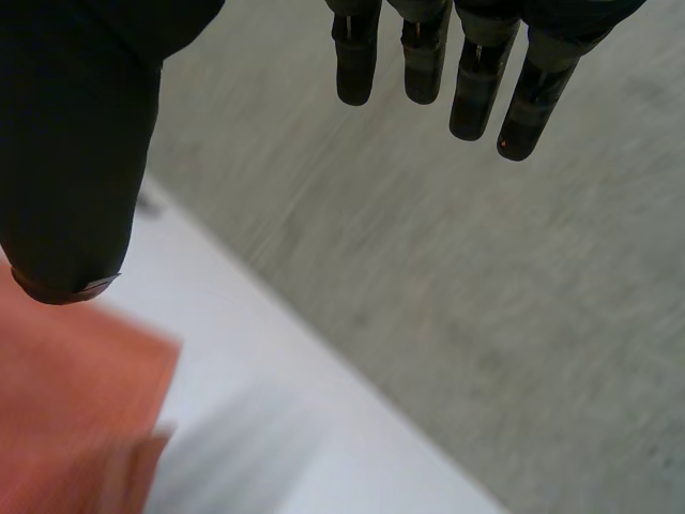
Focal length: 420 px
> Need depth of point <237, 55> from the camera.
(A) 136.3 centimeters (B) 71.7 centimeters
(B)
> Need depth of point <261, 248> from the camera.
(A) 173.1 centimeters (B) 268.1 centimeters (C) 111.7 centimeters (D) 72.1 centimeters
(D)
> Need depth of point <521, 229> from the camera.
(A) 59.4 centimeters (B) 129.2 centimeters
(A)
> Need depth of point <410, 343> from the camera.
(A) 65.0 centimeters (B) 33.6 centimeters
(A)
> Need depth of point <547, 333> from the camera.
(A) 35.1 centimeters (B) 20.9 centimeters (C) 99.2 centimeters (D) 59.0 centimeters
(D)
